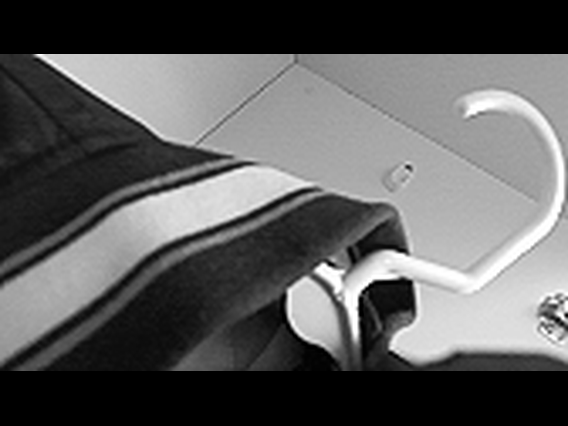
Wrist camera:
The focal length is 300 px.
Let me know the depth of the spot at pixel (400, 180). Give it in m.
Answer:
0.412 m.
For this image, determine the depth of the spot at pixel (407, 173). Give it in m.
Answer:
0.415 m.
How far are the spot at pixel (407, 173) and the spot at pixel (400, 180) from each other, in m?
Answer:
0.015 m.
